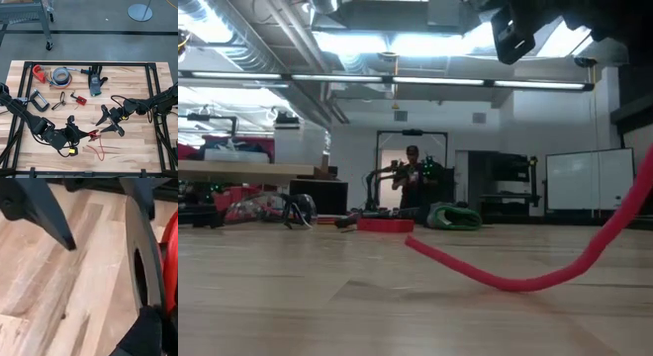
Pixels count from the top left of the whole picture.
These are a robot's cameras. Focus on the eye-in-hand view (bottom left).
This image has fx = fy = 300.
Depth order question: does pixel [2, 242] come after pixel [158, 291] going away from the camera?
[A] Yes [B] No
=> A
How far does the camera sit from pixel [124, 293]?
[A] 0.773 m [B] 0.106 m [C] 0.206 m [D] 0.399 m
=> D
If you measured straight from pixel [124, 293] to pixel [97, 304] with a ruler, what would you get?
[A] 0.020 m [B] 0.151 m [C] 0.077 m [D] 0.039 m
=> D
